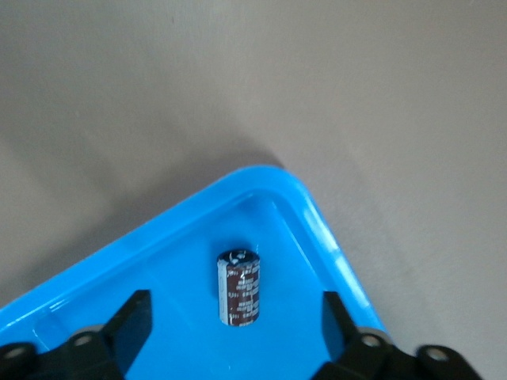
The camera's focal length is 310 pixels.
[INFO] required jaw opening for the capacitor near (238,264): 2.7 cm
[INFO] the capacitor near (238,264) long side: 5.1 cm
